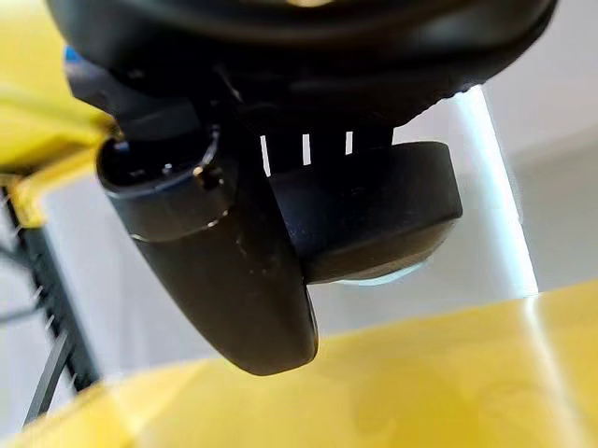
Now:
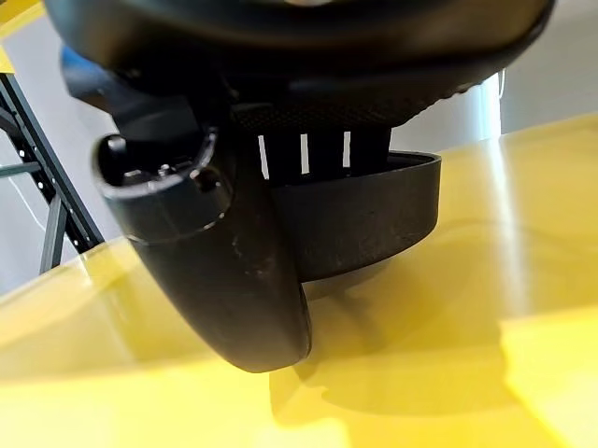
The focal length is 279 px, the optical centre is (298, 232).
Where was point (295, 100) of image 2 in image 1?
on the gripper
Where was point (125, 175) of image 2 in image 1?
on the gripper
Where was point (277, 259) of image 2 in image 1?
on the gripper
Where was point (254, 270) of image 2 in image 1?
on the gripper
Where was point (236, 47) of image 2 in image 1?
on the gripper
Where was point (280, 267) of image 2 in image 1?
on the gripper
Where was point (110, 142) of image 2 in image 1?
on the gripper
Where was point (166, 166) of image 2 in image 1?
on the gripper
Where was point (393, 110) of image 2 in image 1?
on the gripper
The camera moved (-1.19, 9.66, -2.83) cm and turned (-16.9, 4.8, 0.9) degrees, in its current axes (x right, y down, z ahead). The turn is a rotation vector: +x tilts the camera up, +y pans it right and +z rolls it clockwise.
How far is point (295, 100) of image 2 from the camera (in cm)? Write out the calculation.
In image 1: it moves with the camera, so can't triangulate
Depth by eye ~ 5.4 cm
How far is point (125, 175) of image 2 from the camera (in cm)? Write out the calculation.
In image 1: it moves with the camera, so can't triangulate
Depth by eye ~ 5.3 cm
